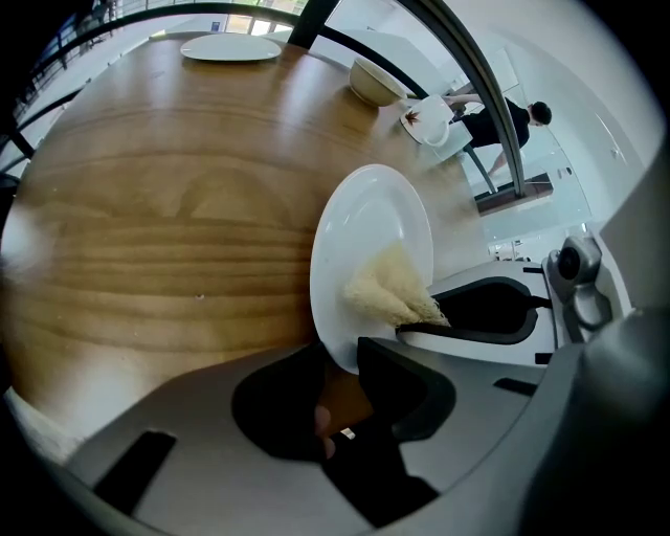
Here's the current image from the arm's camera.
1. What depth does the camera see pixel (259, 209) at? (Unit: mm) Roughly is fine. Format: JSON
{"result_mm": 97}
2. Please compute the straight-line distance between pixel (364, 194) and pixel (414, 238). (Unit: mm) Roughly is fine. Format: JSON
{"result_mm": 74}
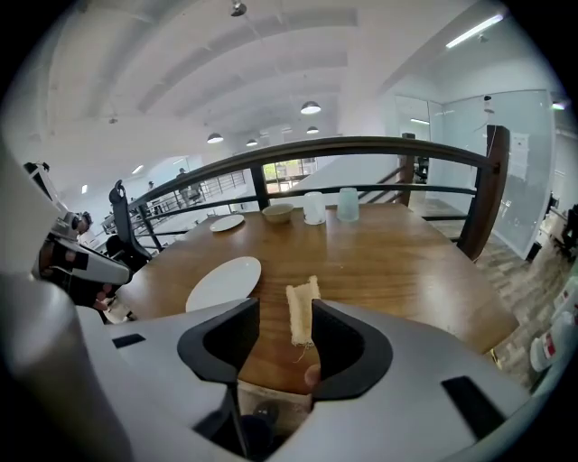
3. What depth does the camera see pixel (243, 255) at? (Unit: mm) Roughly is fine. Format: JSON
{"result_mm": 357}
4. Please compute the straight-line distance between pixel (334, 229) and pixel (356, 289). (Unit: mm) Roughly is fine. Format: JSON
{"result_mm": 219}
